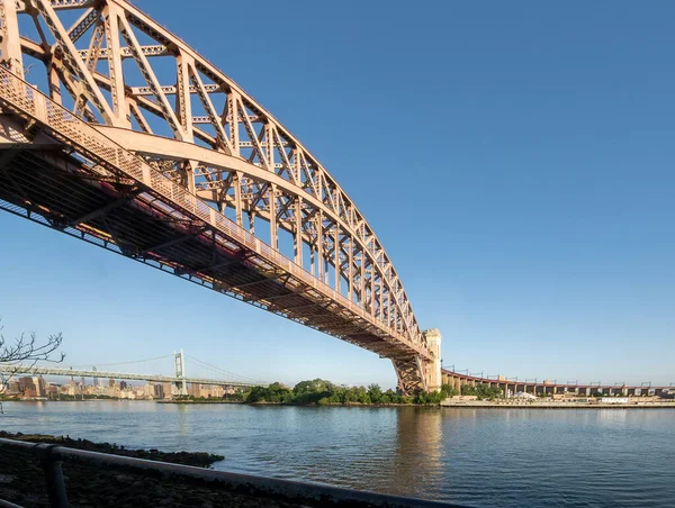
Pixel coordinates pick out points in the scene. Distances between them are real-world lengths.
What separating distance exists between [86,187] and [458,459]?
85.3ft

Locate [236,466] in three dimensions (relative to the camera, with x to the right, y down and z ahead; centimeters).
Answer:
(-552, 1168, 2567)

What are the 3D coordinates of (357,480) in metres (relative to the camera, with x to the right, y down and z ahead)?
(0.97, 11.15, 23.03)

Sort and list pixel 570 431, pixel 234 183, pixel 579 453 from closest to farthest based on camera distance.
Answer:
pixel 234 183, pixel 579 453, pixel 570 431

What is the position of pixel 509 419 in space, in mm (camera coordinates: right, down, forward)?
(23177, 22418, 63281)

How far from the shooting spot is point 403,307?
77250 mm

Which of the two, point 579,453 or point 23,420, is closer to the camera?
point 579,453

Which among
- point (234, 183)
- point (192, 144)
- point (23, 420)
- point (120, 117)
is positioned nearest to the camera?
point (120, 117)

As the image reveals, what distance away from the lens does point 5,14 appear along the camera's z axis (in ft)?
50.5

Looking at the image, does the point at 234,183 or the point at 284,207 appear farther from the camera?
the point at 284,207

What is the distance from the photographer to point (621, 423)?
60500mm

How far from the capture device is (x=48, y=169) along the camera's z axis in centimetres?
1822

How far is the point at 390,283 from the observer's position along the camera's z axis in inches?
2687

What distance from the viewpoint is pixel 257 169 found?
29.5 metres

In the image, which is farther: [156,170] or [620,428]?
[620,428]

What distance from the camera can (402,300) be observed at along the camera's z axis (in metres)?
77.8

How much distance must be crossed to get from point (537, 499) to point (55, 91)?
2798 centimetres

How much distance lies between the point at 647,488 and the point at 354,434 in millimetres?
25248

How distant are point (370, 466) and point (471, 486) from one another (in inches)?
248

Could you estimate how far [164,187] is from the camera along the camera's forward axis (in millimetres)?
21469

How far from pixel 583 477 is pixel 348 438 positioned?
19.6 meters

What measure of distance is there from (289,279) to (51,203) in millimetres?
17432

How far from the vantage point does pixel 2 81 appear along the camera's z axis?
46.4ft
